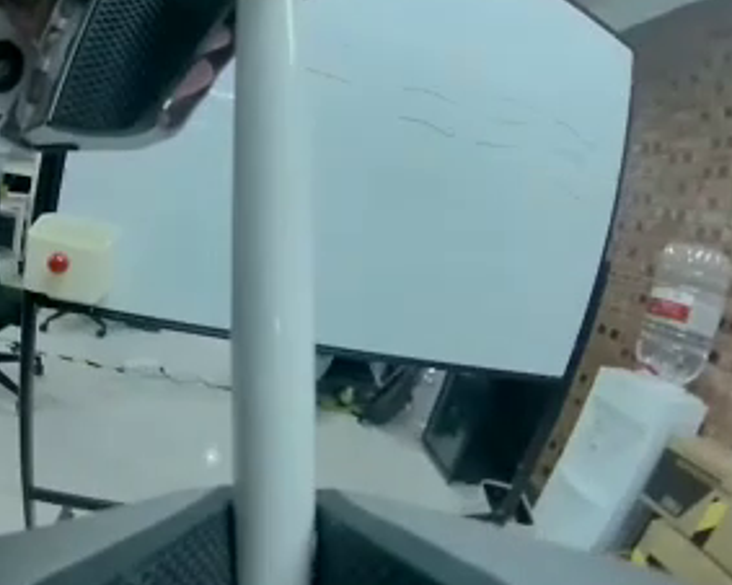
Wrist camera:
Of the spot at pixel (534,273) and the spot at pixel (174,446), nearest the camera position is the spot at pixel (534,273).
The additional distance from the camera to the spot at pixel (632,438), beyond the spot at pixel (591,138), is 27.4cm.
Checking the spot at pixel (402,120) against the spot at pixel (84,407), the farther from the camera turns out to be the spot at pixel (84,407).
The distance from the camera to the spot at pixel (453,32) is 66.1cm.
